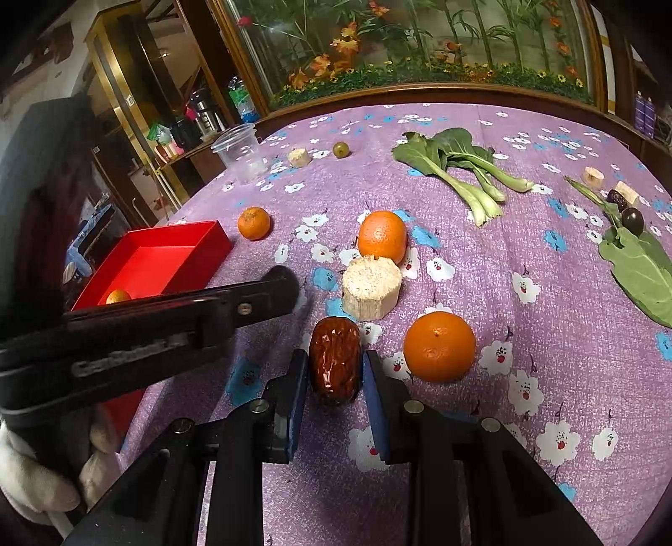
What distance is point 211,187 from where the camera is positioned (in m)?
0.414

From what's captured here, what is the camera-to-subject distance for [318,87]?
1019 mm

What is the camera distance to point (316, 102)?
1.041m

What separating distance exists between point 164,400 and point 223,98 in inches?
65.10

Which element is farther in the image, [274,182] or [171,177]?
[171,177]

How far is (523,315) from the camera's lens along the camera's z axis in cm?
11.6

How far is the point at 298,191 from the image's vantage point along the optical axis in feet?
0.948

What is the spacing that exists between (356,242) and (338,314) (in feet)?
0.217

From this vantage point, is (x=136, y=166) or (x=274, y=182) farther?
(x=136, y=166)

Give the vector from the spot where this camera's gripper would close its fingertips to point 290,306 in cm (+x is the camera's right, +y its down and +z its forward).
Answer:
(-2.3, -2.8, 0.8)

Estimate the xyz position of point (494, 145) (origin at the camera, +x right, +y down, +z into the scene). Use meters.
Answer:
(0.220, -0.196, 0.256)

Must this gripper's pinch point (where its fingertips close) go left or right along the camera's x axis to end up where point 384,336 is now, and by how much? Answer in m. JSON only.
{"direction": "right", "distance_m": 0.027}

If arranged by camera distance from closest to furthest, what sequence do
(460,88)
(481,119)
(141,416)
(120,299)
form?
1. (141,416)
2. (120,299)
3. (481,119)
4. (460,88)

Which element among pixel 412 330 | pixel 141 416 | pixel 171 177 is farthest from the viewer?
pixel 171 177

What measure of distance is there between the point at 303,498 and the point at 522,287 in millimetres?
166

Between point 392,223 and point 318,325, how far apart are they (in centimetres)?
7.5

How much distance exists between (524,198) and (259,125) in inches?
58.70

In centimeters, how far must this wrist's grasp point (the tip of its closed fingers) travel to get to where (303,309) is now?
4.9

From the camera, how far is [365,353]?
116mm

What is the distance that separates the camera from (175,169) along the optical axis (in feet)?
5.416

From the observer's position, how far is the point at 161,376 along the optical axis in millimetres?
50

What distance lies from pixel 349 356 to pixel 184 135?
6.003 feet

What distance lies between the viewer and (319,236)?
0.701 ft

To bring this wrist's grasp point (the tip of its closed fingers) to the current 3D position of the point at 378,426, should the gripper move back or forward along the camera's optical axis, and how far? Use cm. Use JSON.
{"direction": "back", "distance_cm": 5.3}

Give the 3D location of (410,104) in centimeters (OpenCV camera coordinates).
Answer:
(17.6, -41.4, 44.9)

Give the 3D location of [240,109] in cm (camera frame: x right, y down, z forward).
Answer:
(-52.6, -103.7, 114.6)
